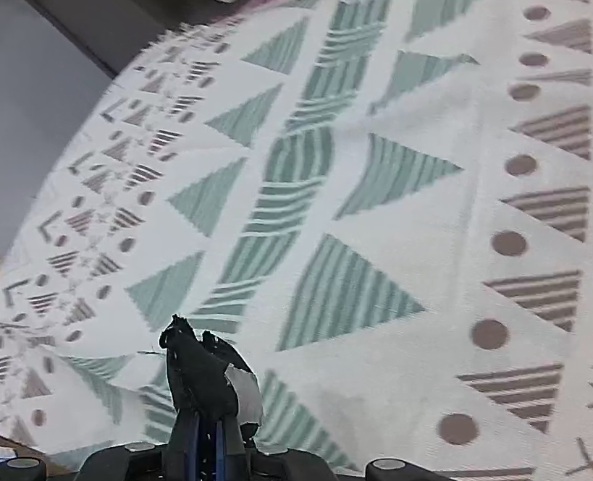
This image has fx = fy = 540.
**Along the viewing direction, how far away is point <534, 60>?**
~292 mm.

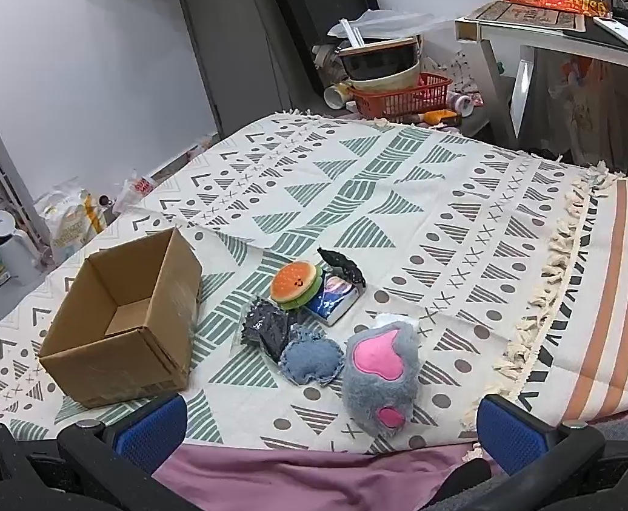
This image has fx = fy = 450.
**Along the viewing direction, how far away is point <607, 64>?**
~751 mm.

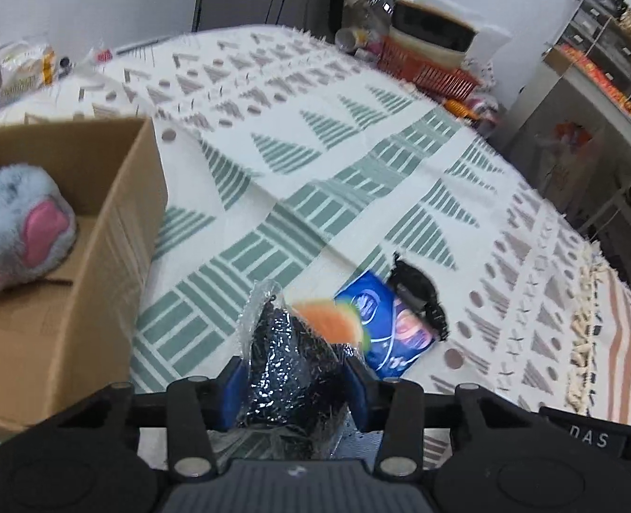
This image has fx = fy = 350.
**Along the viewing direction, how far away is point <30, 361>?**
~162 mm.

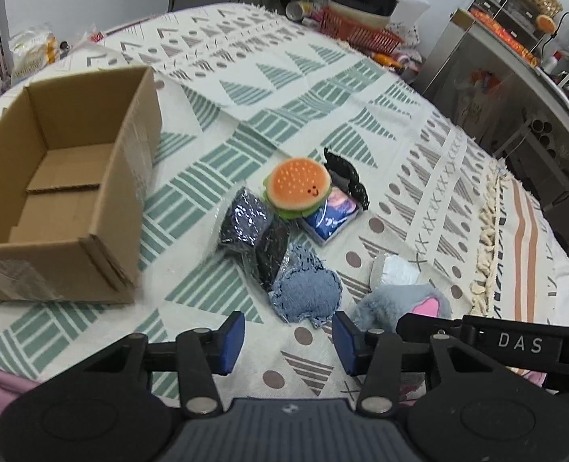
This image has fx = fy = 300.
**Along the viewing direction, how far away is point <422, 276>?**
~285 mm.

